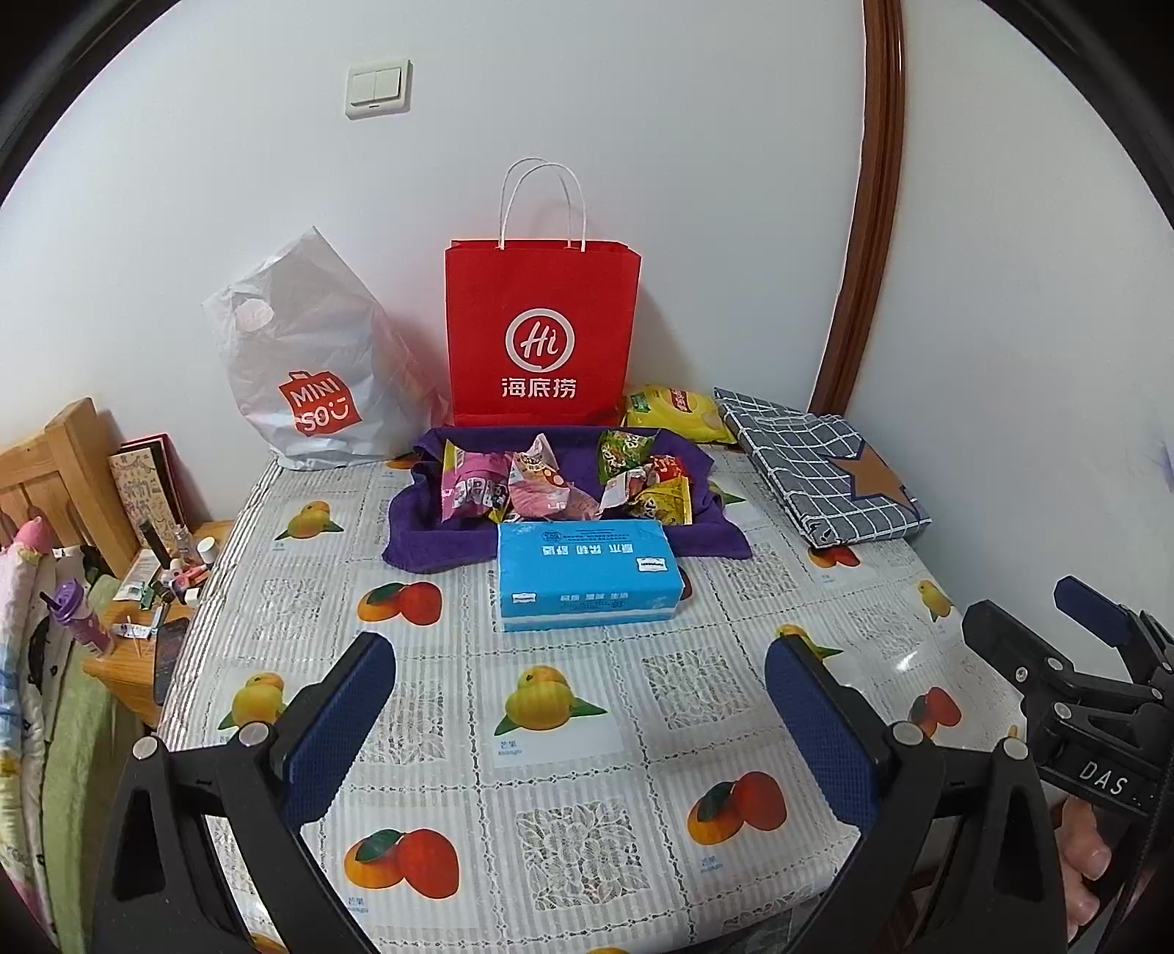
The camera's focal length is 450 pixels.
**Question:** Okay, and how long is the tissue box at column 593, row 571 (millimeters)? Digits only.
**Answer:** 150

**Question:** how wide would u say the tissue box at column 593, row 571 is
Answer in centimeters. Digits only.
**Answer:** 9.1

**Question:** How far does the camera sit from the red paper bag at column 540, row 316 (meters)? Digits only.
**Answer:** 0.500

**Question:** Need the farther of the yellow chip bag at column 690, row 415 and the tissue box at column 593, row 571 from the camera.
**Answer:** yellow chip bag

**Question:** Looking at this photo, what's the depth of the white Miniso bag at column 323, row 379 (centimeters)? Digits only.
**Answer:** 44.9

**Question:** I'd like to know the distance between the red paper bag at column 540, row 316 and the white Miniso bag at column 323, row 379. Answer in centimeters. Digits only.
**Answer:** 26.8

